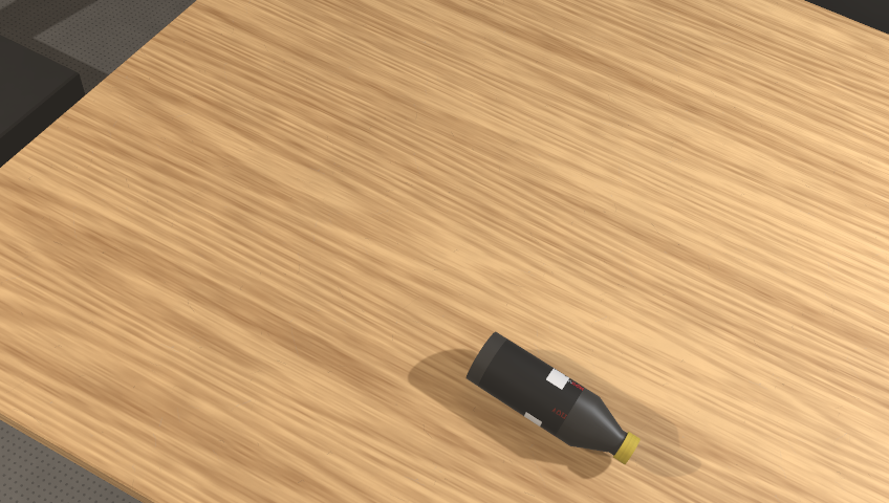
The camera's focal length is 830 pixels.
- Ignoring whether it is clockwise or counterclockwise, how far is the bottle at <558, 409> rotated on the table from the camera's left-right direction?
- 33 deg.
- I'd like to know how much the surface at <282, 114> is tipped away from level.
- 0 deg.
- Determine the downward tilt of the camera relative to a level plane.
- 54 deg.
